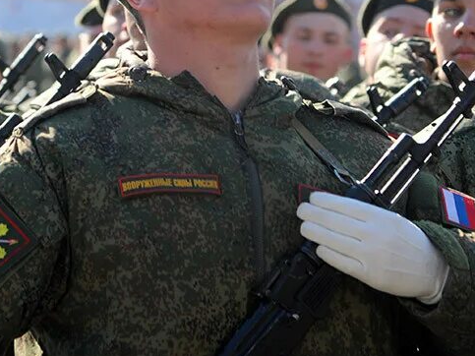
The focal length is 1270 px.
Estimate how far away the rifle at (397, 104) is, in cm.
482.8
